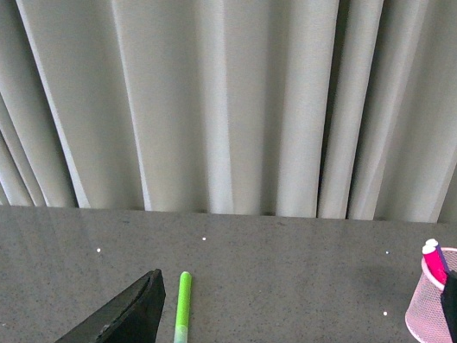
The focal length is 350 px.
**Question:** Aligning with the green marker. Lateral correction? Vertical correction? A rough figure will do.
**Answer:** left by 12 cm and down by 26 cm

